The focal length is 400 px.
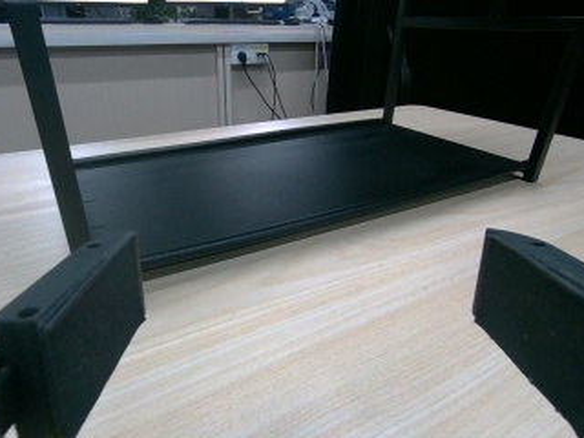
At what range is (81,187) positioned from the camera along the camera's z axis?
0.393 meters

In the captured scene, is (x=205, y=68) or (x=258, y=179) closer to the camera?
(x=258, y=179)

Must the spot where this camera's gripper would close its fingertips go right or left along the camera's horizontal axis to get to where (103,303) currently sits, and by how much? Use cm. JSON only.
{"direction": "left", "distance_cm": 4.2}

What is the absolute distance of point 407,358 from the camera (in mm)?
220

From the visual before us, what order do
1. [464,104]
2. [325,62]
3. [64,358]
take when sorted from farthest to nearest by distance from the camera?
[325,62] → [464,104] → [64,358]

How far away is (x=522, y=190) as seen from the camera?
46.8cm

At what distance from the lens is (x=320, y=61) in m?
1.820

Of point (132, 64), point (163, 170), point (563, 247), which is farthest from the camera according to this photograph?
point (132, 64)

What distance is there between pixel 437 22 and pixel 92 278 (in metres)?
0.427

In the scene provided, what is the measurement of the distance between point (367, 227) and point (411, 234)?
0.127 feet

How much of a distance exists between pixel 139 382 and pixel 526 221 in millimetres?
369

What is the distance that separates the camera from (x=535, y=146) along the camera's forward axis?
47.1 centimetres

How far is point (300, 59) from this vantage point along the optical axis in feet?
5.766

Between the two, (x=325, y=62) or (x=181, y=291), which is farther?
(x=325, y=62)

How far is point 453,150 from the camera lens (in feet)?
1.836

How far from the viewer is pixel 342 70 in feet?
5.220

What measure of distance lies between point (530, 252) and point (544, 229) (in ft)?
1.128

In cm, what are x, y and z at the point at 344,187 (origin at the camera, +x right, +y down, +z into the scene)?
(5.4, -3.3, 41.9)

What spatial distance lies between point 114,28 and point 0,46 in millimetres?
367

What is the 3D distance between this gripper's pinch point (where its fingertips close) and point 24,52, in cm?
12.0

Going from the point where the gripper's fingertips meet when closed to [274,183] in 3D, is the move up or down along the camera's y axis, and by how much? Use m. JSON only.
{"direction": "up", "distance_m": 0.045}

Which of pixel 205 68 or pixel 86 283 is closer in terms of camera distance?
pixel 86 283

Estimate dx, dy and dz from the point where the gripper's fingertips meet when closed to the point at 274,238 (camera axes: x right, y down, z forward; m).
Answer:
(-0.019, 0.007, 0.200)

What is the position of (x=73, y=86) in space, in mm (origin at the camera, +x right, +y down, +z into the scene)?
(-768, -466, 1360)

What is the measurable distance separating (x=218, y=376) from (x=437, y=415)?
108 mm

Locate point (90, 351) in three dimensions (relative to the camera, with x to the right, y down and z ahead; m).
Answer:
(-0.037, 0.024, 0.071)

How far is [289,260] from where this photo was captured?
30.9 centimetres
